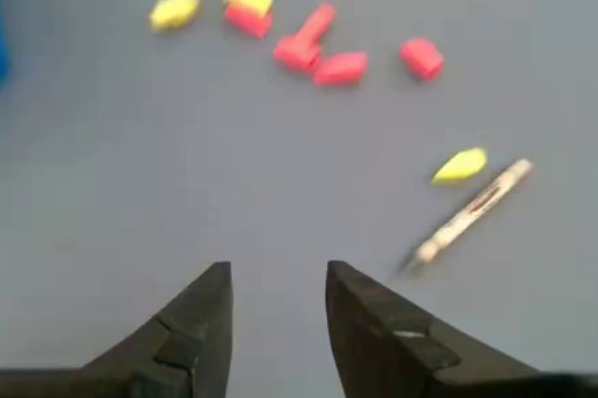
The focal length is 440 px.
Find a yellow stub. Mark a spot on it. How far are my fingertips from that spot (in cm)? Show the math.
Where the fingertips would meet: pixel (283, 284), depth ≈ 10.9 cm
Yellow stub: pixel (174, 11), depth ≈ 23.7 cm
Ahead = object depth - fingertip depth = 23.7 - 10.9 = 12.8 cm
Right of the fingertips ≈ -4.6 cm
Down from the fingertips ≈ -12.7 cm
Straight-line distance = √(ahead² + right² + down²) = √(12.8² + (-4.6)² + (-12.7)²) = 18.6 cm
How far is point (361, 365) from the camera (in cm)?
8.4
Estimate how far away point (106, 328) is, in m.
0.204
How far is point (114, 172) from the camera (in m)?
0.223
